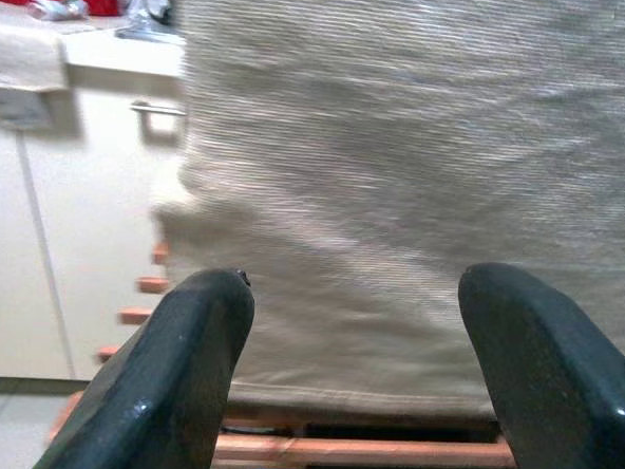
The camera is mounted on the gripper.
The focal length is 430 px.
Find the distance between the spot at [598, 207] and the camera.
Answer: Roughly 224 millimetres.
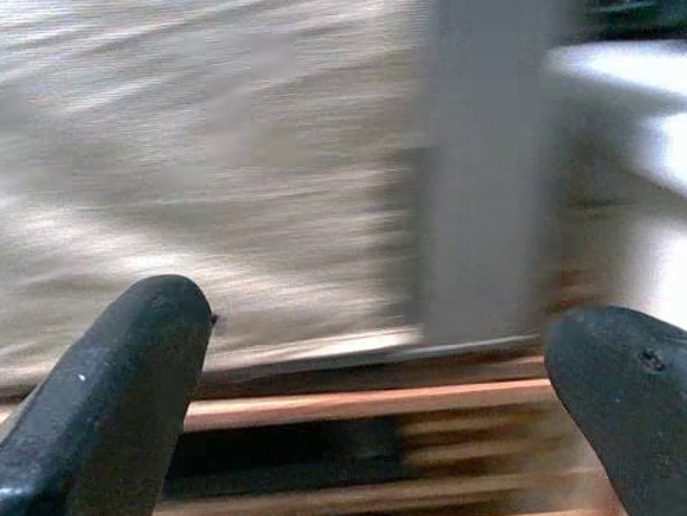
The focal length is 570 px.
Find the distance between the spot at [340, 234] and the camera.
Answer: Roughly 342 millimetres.
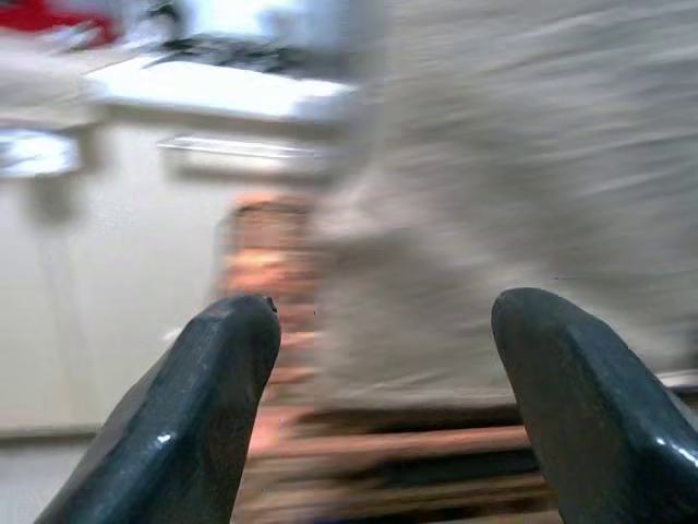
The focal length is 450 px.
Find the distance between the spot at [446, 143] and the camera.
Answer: Roughly 233 millimetres.
